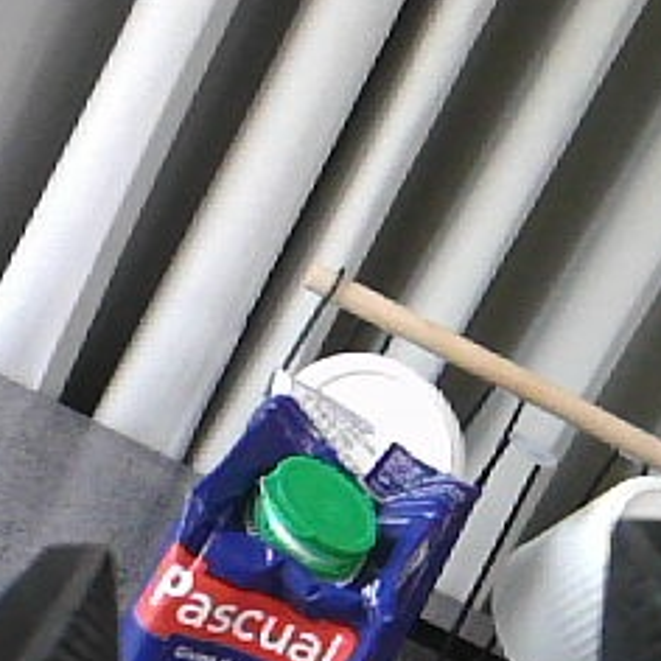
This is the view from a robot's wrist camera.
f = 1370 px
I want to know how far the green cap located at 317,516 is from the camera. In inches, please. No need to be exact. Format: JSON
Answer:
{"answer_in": 13}
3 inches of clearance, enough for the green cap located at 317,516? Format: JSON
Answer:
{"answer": true}
